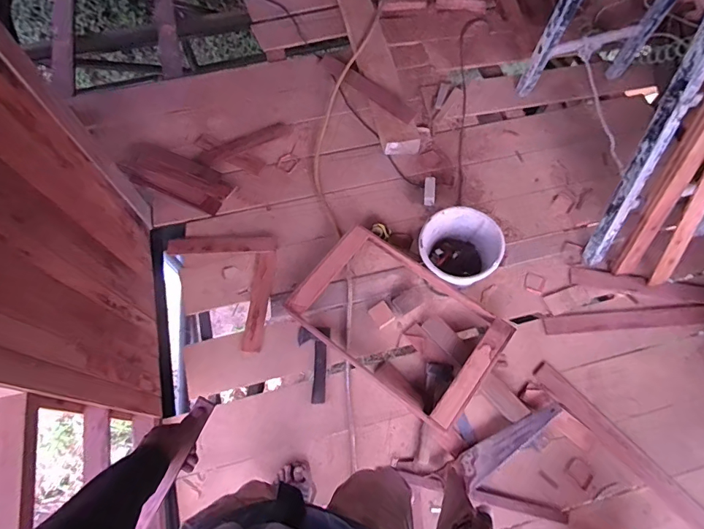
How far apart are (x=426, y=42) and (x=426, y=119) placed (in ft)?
1.735

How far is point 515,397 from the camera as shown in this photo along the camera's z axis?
4.951 ft

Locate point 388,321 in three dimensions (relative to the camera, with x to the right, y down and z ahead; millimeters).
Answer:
(137, 210, 1606)

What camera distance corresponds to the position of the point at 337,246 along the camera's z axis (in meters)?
1.658

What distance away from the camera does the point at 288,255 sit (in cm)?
173.0

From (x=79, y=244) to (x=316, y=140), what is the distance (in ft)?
3.649

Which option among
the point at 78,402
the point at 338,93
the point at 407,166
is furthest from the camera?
the point at 338,93

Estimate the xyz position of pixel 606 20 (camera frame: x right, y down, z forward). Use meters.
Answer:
(1.328, -1.271, 2.265)

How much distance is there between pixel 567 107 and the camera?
2058 mm

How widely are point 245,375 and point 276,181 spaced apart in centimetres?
82.7

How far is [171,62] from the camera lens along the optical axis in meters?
2.221

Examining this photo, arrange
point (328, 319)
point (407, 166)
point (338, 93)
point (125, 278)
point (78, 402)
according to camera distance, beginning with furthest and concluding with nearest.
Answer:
point (338, 93)
point (407, 166)
point (328, 319)
point (125, 278)
point (78, 402)

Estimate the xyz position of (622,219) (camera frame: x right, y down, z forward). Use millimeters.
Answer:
(953, -158, 1528)

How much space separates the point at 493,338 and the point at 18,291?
134.4 cm

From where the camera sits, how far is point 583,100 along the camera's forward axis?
6.823ft

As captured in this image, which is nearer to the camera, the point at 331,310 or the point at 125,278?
the point at 125,278

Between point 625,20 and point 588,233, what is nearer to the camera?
point 588,233

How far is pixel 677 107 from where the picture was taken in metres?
1.211

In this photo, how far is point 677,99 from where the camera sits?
1.195 metres

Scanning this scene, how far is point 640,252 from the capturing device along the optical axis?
157.1 cm

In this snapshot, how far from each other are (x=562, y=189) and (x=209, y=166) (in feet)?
5.040

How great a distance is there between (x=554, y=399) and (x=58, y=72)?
278.6 cm

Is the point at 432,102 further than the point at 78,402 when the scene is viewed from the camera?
Yes
